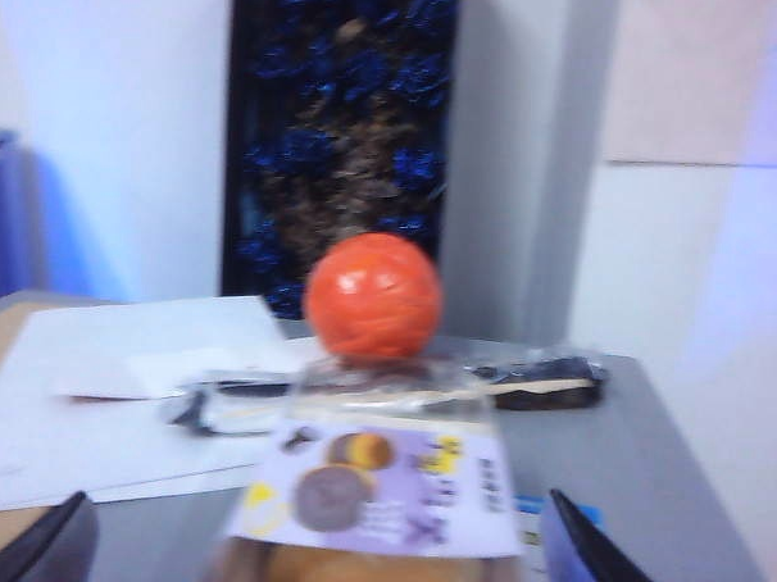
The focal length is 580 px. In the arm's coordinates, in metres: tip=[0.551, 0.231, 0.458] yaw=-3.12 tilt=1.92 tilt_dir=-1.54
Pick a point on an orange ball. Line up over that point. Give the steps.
Orange ball: pixel (373, 290)
Spot straight below the gripper: below the picture
Offset right in the picture ≈ 0.004 m
Offset up in the picture ≈ 0.208 m
Picture right, in the arm's axes = (cos(yaw), sin(yaw)) = (cos(-3.12), sin(-3.12)) = (-1.000, -0.022)
Picture up, in the arm's axes = (-sin(yaw), cos(yaw)) = (0.022, -1.000)
Move = offset right × picture right + offset up × picture up = 0.004 × (-1.000, -0.022) + 0.208 × (0.022, -1.000) = (0.001, -0.208) m
Target = tip + move = (0.551, 0.231) + (0.001, -0.208) = (0.552, 0.023) m
Length of the move = √(0.001² + (-0.208)²) = 0.208 m
Lined up before moving (within 0.02 m)? 0.208 ≥ 0.02, so no
